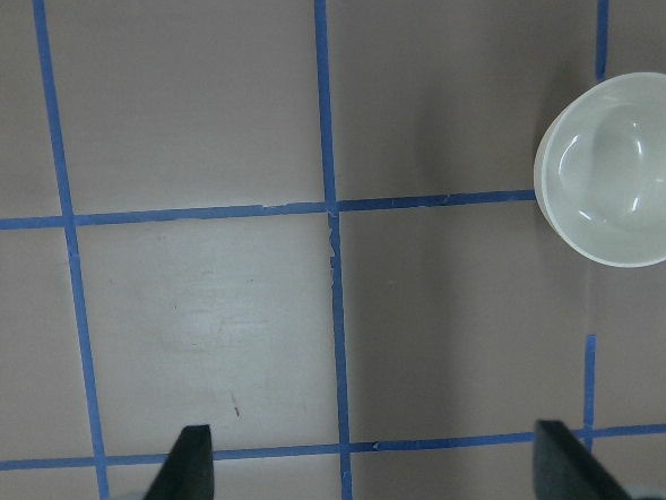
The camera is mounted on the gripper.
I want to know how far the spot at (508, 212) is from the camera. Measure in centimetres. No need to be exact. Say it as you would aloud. Forty-eight centimetres
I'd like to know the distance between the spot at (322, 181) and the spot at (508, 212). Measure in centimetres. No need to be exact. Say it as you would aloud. Seventeen centimetres
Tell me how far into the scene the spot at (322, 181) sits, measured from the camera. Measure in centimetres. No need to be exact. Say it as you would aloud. Forty-seven centimetres
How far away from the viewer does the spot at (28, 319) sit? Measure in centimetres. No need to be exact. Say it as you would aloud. Forty-eight centimetres
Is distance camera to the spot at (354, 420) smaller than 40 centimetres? No
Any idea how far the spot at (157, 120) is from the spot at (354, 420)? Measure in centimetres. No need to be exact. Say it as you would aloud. Thirty-three centimetres
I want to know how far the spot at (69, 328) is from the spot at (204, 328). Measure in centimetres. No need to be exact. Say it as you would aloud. Thirteen centimetres
